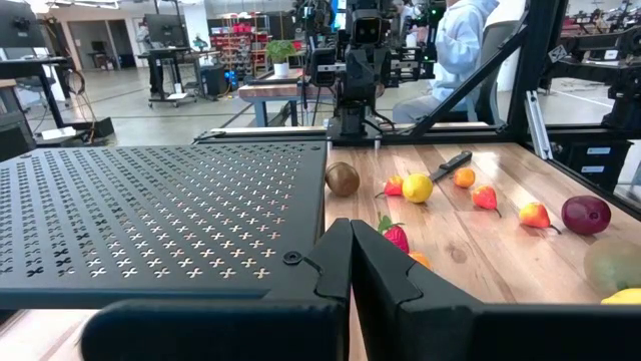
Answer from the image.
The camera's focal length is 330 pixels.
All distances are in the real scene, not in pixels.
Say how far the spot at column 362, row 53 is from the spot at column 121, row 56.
distance from the spot at column 362, row 53 to the spot at column 121, row 56 is roughly 597.9cm
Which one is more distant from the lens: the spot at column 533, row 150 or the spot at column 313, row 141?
Depth comparison of the spot at column 533, row 150 and the spot at column 313, row 141: the farther is the spot at column 533, row 150.
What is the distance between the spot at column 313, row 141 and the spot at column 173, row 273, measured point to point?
Measured in 3D, the distance from the spot at column 313, row 141 to the spot at column 173, row 273 is 21.2cm.
